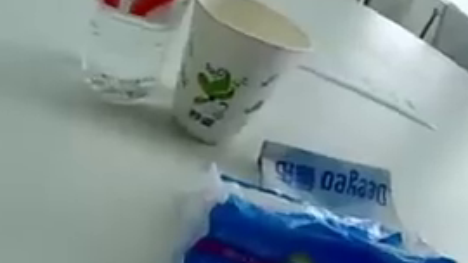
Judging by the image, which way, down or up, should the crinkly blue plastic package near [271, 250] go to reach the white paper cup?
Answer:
up
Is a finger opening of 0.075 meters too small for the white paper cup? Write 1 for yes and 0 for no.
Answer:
0
